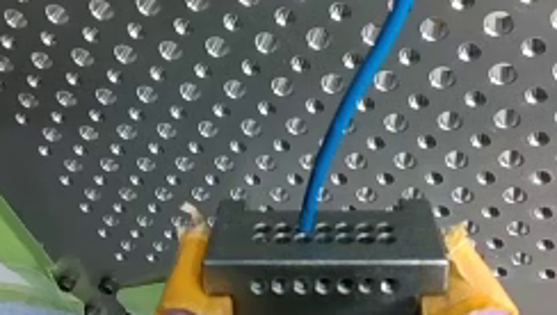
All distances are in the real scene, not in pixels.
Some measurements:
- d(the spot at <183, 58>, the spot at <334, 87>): 2.3 in.
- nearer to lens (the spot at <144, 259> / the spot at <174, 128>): The spot at <174, 128>.
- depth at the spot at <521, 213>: 10.8 in.
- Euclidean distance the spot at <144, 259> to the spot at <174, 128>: 4.3 in.
